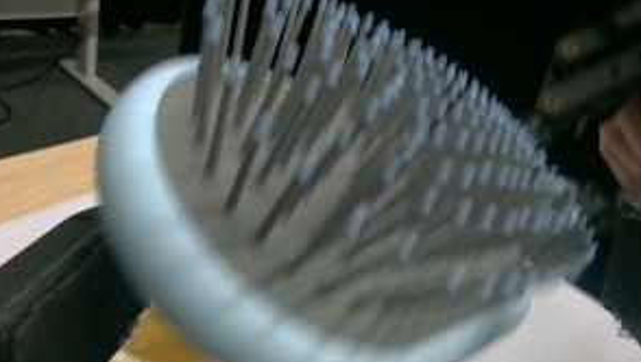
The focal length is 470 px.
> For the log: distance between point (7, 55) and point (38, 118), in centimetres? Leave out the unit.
41.1
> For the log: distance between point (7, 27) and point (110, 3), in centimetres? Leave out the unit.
40.4
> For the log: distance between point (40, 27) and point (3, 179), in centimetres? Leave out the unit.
176.6
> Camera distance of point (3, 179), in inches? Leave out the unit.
16.5
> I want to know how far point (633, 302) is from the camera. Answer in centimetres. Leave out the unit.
9.2
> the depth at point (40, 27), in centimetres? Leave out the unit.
186.8
